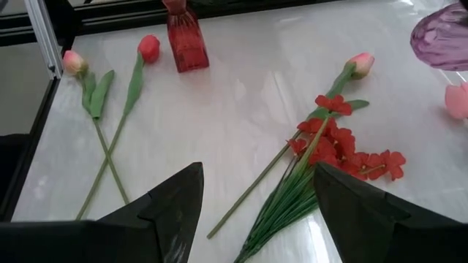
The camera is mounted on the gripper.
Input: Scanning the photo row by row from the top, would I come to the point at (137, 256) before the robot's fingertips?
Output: No.
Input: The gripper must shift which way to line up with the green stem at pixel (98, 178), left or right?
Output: Left.
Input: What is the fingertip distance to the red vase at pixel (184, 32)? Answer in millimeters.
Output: Approximately 291 millimeters.
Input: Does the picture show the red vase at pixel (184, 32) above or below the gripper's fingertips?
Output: Above.
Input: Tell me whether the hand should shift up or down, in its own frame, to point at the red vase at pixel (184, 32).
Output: Up.
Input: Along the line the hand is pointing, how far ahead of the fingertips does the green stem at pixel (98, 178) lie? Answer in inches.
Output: Approximately 6.4 inches.
